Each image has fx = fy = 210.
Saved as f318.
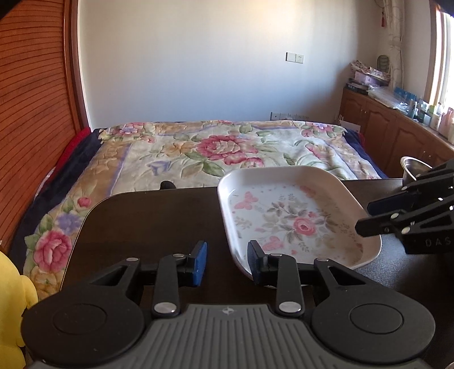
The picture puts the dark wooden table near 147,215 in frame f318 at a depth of 20.8 centimetres.
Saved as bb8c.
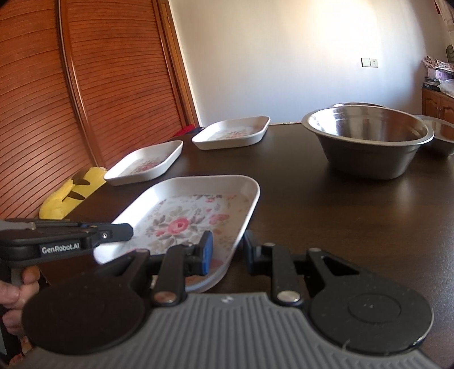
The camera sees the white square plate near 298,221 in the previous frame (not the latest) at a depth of 20.0 centimetres.
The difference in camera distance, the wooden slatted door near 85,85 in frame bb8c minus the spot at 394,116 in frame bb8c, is 44.3 centimetres.
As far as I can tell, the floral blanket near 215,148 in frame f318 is 91.1 centimetres from the camera.
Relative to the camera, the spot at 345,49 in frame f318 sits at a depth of 145.1 centimetres.
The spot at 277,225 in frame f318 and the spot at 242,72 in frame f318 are 178.3 centimetres apart.
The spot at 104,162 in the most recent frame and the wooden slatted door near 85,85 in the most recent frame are 36.9 centimetres apart.
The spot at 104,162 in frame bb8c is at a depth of 81.9 centimetres.
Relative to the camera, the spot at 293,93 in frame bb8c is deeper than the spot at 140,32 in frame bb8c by 96.7 centimetres.
